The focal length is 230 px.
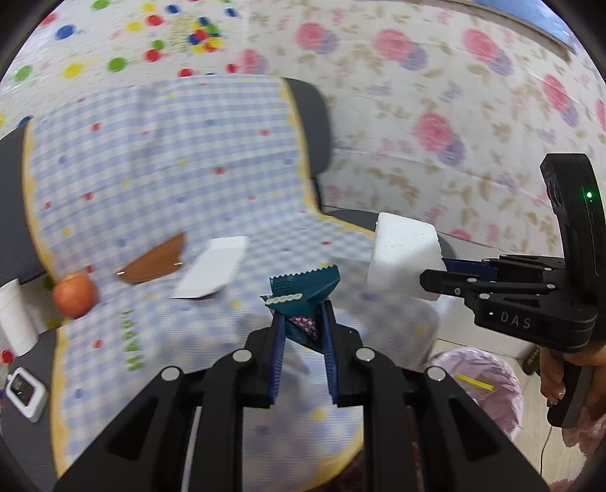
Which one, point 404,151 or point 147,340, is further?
point 404,151

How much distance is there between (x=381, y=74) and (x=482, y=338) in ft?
3.08

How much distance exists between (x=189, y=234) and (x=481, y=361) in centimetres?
66.9

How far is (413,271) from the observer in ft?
0.58

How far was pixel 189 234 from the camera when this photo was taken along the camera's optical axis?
0.39 metres

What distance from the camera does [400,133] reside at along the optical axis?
1.715ft

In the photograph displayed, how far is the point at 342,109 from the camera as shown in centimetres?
56.6

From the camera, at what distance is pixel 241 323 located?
234mm

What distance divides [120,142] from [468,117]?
74.7 cm

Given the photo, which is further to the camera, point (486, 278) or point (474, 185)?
point (474, 185)

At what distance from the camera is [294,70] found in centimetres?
56.1

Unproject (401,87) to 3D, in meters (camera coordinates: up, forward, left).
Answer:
(0.442, 0.457, -0.261)

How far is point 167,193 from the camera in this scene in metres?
0.34

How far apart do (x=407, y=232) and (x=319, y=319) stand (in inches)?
6.13

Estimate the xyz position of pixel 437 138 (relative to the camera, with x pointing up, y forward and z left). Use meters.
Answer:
(0.305, 0.477, -0.352)

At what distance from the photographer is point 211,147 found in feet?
1.22

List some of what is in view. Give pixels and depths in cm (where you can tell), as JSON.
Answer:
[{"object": "checkered cloth", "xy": [171, 170], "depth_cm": 33.4}, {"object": "brown leather sheath", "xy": [155, 261], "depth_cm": 33.6}, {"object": "white paper roll", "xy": [13, 318]}, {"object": "white foam block", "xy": [403, 257], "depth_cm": 18.5}, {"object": "pink-lined trash bin", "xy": [489, 382]}, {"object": "teal snack wrapper", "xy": [303, 291], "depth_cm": 11.5}]

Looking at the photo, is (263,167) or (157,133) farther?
(263,167)
